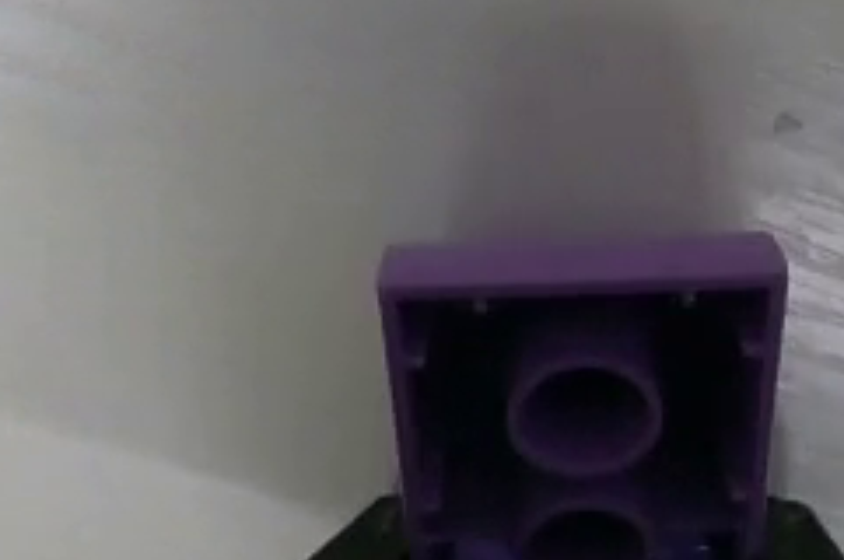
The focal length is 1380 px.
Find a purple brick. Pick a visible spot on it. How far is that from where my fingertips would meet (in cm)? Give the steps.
Where the fingertips would meet: at (549, 538), depth ~ 14.9 cm
Purple brick: at (586, 390), depth ~ 12.1 cm
Forward = object depth - fingertip depth = 12.1 - 14.9 = -2.8 cm
Right of the fingertips ~ 0.4 cm
Down from the fingertips ~ -1.6 cm
Distance = sqrt(forward**2 + right**2 + down**2) = sqrt((-2.8)**2 + 0.4**2 + (-1.6)**2) = 3.2 cm
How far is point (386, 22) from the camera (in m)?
0.116
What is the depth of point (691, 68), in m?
0.121
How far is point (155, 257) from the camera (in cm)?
12.8
